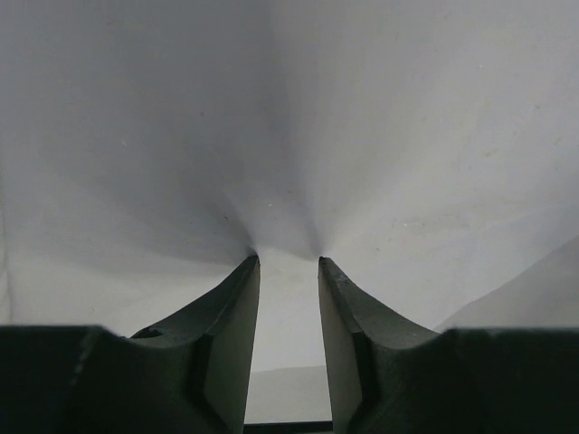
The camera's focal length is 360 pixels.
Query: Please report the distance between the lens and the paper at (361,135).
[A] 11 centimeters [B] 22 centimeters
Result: [A]
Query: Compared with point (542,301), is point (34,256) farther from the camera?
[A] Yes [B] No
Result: [B]
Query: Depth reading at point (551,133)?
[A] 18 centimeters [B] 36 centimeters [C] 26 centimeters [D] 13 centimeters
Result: [D]
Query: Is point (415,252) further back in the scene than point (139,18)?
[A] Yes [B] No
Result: [A]
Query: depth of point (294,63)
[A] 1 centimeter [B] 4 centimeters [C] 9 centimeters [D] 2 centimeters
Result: [C]
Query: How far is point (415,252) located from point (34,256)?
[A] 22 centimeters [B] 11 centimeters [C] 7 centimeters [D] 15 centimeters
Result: [D]
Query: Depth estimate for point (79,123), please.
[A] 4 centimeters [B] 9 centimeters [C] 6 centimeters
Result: [B]
